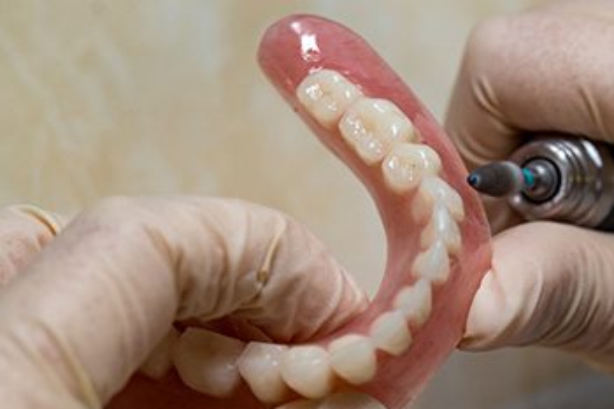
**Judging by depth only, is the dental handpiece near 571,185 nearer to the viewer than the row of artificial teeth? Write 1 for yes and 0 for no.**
0

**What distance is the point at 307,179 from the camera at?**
roughly 33.7 centimetres

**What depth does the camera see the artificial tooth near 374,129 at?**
roughly 25.0 centimetres

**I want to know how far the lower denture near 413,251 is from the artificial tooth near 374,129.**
roughly 1.9 centimetres

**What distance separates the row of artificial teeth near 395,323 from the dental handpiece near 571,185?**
roughly 6.0 centimetres

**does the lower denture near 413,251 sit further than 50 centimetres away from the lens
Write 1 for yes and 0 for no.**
0

